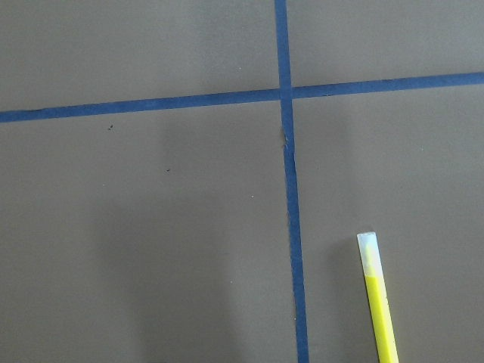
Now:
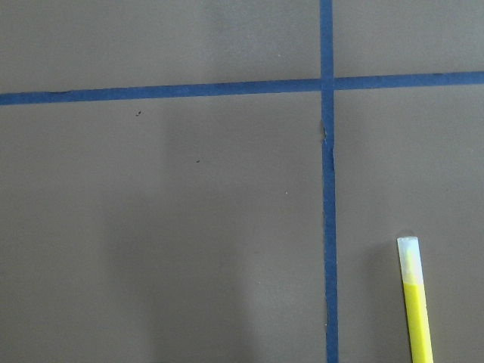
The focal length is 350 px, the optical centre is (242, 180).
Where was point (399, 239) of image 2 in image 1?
[359, 235]
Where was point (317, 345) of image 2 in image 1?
[287, 339]
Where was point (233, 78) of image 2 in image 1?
[198, 91]
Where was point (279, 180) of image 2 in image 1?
[245, 184]
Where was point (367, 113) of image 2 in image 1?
[323, 119]
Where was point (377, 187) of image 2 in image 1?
[336, 187]
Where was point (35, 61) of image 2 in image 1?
[11, 82]
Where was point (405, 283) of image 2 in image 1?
[366, 275]
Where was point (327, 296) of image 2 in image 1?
[294, 292]
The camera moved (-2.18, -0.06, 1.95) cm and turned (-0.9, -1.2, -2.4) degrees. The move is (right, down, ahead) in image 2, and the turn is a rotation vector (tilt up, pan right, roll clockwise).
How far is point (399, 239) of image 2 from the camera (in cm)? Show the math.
Same point in image 1: (359, 235)
Lens distortion: small
Without the rotation = (359, 235) rotated by (0.9, 1.2, 2.4) degrees = (365, 235)
Parallax in x = 365 - 399 = -34 px
Pixels from centre = 365 - 242 = 123 px
Depth = (focal length · move right - pixels from centre · move ahead) / parallax = (350 · (-2.18) - 123 · 1.95) / (-34) = (-763 - 239.85) / (-34) = -1002.85 / (-34) = 29.5 cm
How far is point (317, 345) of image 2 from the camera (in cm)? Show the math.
Same point in image 1: (287, 339)
Lens distortion: small
Without the rotation = (287, 339) rotated by (0.9, 1.2, 2.4) degrees = (288, 335)
Parallax in x = 288 - 317 = -29 px
Pixels from centre = 288 - 242 = 46 px
Depth = (focal length · move right - pixels from centre · move ahead) / parallax = (350 · (-2.18) - 46 · 1.95) / (-29) = (-763 - 89.7) / (-29) = -852.7 / (-29) = 29.4 cm
